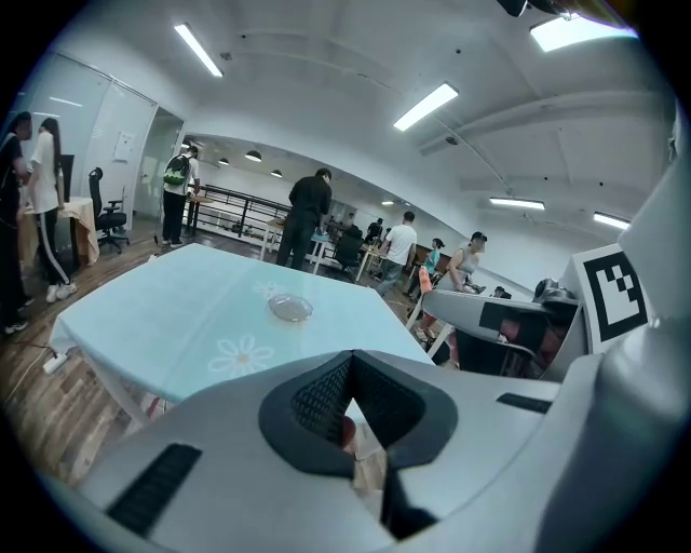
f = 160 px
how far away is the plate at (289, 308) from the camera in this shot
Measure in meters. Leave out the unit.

0.560

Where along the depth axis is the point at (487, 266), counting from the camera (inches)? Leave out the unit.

144.3

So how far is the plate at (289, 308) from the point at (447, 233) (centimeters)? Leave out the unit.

570.3

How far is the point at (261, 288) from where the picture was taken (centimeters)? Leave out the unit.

62.4

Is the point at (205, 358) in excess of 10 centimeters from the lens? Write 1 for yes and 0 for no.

1

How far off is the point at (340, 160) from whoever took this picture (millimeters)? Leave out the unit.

2831

